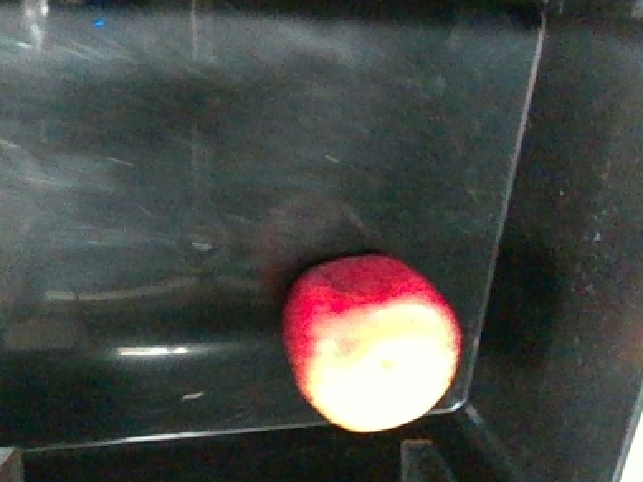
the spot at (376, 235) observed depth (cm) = 31.5
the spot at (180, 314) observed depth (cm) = 30.0
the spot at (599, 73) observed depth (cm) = 27.1
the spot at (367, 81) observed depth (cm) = 28.1
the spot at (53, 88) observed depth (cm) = 24.2
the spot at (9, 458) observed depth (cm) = 13.8
